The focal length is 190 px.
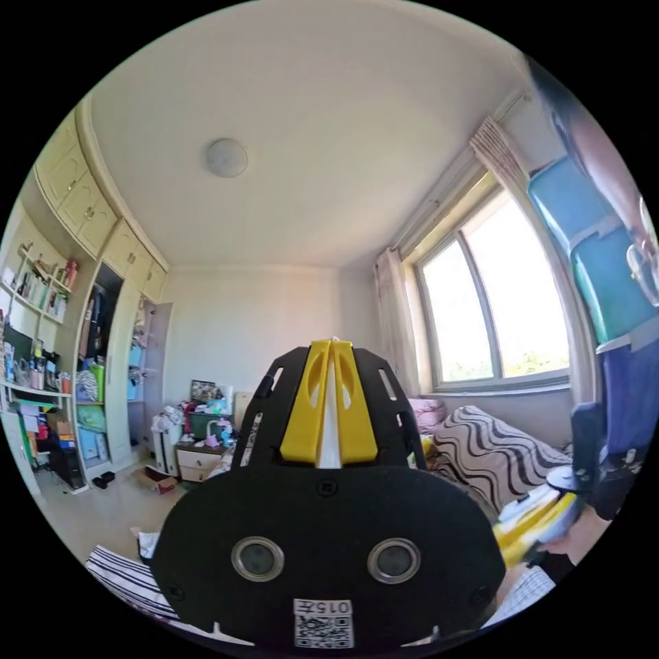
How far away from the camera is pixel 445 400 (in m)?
2.20

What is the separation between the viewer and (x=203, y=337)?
3.21 meters

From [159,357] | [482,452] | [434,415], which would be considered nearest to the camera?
[482,452]

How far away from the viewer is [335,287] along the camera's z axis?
12.822ft

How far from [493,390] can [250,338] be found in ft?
12.42

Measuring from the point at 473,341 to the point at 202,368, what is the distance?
4.38m

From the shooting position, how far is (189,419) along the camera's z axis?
2.44 metres

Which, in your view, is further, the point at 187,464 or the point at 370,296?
the point at 370,296

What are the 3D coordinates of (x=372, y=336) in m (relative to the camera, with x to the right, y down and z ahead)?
(0.777, 0.004, 3.657)

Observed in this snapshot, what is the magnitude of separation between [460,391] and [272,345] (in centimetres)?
311.4

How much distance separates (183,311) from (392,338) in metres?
4.12

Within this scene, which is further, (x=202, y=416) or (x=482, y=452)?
(x=202, y=416)

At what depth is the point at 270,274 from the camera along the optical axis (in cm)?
378.7

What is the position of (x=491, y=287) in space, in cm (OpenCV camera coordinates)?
(194.8, -59.3, 183.5)

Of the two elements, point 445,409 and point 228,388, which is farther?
point 228,388

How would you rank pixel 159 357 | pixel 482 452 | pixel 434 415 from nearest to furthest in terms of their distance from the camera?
1. pixel 482 452
2. pixel 434 415
3. pixel 159 357

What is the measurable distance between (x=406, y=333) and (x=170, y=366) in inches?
170.00

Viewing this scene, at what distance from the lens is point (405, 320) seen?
9.549 ft

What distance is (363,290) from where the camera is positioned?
13.098ft

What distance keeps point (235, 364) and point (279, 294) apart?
1.60 m

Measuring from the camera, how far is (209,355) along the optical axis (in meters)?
3.16

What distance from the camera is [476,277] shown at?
202.9 cm

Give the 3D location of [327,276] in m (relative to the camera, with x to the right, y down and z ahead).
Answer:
(-0.106, -1.276, 3.966)
